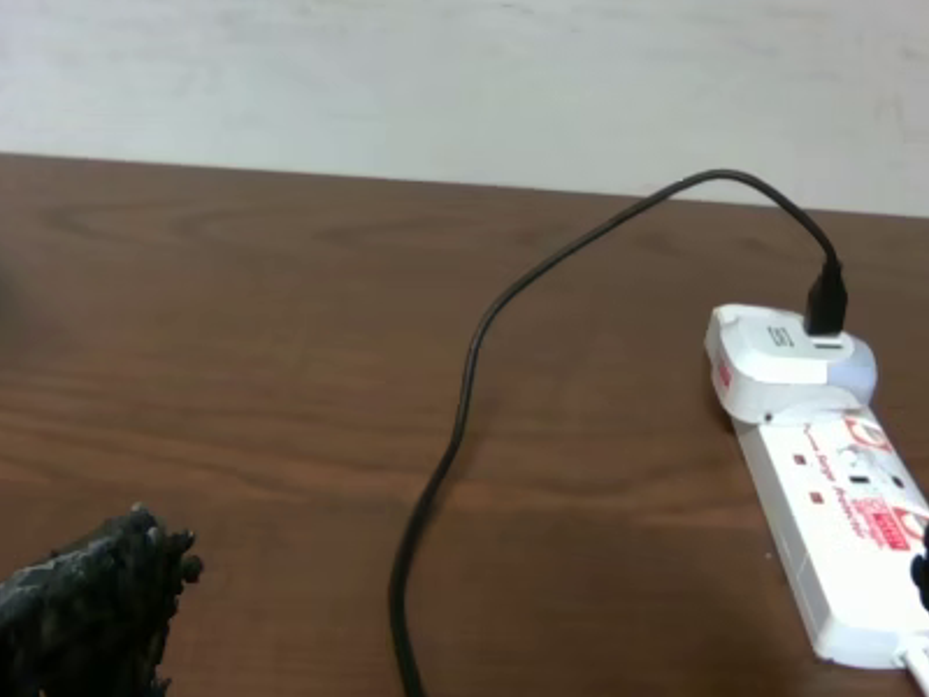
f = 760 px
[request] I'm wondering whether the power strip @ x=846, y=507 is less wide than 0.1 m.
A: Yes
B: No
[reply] A
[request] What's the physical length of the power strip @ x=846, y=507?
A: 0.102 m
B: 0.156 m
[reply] B
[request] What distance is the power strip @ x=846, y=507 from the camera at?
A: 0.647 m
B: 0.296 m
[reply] B
